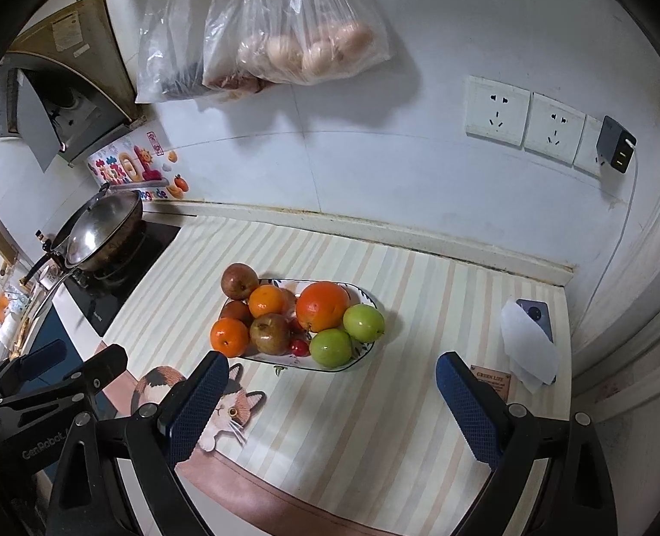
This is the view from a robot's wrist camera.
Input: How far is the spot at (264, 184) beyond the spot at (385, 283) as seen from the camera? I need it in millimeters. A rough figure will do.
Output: 81 millimeters
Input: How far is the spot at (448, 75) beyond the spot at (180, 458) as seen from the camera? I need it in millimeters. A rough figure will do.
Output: 190 millimeters
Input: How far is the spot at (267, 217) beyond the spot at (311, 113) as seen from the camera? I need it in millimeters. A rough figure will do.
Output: 237 millimeters
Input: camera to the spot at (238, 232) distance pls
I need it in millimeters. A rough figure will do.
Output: 630 millimeters
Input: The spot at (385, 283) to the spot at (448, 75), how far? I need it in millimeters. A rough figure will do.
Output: 356 millimeters
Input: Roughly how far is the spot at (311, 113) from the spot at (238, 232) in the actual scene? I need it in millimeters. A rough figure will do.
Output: 357 millimeters
